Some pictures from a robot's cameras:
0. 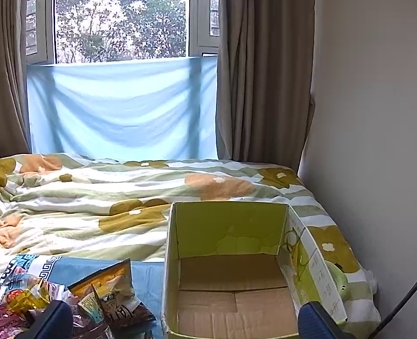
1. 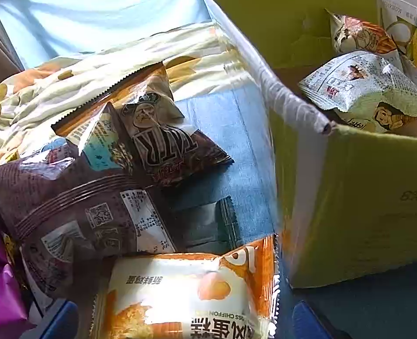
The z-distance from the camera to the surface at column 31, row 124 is 0.826 m.
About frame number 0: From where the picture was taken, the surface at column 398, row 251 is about 0.728 m away.
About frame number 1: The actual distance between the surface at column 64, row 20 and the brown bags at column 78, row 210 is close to 1.504 m.
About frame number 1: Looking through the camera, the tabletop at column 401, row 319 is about 0.115 m away.
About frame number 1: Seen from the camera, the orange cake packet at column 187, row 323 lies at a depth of 0.098 m.
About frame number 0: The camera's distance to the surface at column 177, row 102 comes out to 1.591 m.
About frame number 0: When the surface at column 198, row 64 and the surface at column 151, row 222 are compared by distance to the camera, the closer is the surface at column 151, row 222.
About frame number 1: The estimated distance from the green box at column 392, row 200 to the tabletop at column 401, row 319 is 0.104 m.
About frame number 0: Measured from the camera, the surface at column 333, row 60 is 1.196 m away.
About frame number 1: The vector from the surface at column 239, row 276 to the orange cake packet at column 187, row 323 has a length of 0.034 m.
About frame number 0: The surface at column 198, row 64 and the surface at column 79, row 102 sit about 0.743 m from each other.
